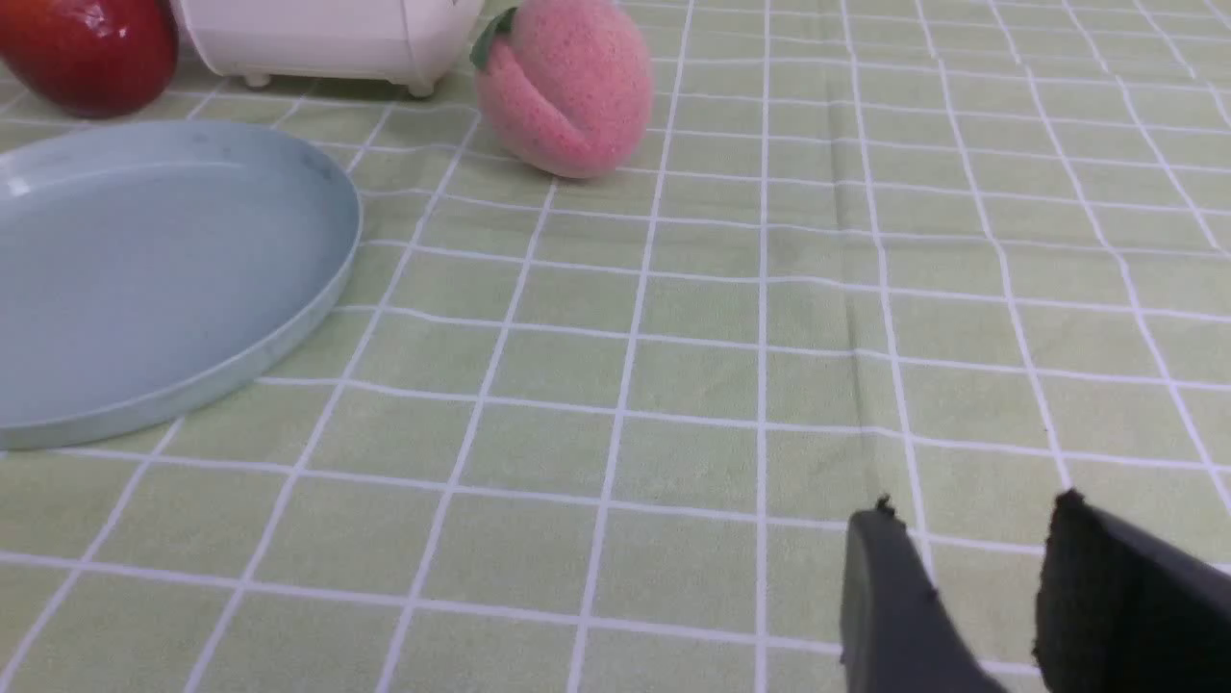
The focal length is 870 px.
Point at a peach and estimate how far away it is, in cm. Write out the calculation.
Position in the image: (562, 86)
Edges: (477, 89), (652, 89)
Size in the image = 652 - 477 = 175 px
Real size: about 7.4 cm
Distance = focal length * real size / size in the image = 870 * 7.4 / 175 = 36.8 cm
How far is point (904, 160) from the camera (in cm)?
41.3
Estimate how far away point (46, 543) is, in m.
0.252
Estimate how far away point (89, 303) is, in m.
0.325
